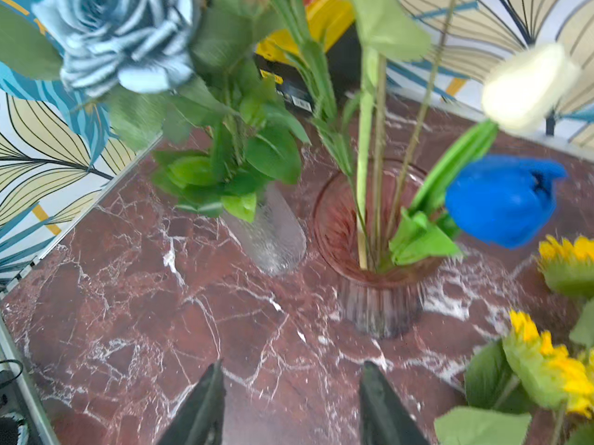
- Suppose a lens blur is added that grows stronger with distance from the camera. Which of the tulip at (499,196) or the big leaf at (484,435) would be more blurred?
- the big leaf
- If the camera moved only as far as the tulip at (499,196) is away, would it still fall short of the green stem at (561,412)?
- yes
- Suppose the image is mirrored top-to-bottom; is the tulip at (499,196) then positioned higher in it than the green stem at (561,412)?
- no
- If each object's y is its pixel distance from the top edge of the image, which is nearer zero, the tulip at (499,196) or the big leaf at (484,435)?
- the tulip
